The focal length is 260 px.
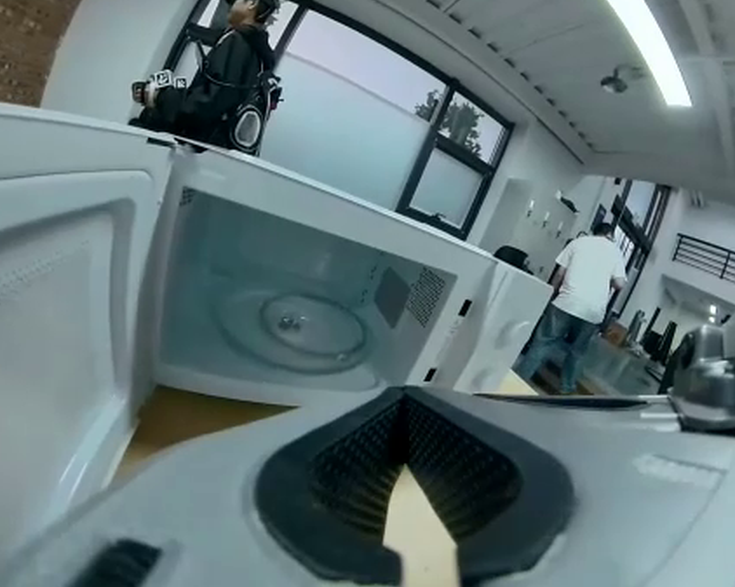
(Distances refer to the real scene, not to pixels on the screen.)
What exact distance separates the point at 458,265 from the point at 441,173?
267.7 cm

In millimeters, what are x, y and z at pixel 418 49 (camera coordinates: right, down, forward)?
(447, -2298, 1849)

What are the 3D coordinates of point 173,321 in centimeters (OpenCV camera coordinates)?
(-22.8, 3.7, 27.6)

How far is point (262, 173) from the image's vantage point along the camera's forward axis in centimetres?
18.4

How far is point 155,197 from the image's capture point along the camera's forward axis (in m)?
0.152

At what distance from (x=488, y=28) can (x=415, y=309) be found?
2.721 metres

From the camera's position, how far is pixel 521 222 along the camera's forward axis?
98.48 inches

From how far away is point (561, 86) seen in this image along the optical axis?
1717mm

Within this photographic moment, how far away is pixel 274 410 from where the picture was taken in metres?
0.283

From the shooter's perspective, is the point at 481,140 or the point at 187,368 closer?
the point at 187,368

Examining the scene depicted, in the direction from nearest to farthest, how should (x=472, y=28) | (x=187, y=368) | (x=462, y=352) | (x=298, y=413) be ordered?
(x=298, y=413)
(x=187, y=368)
(x=462, y=352)
(x=472, y=28)

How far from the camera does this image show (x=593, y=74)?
1.334m

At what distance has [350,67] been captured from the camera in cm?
185.9

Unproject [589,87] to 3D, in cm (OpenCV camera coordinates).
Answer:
(205.3, -188.3, 151.2)

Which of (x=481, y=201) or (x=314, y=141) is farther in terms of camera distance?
(x=481, y=201)

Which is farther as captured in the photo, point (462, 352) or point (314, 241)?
point (314, 241)

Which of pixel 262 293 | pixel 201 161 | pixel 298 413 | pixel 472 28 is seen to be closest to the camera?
pixel 298 413

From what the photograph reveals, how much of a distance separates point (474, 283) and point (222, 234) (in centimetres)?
39.5

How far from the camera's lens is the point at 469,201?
277.8 cm

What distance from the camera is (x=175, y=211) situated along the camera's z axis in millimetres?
179

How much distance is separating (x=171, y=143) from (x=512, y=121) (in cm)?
349.0

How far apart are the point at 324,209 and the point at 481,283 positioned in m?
0.202

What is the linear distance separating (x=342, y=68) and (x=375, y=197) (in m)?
1.243
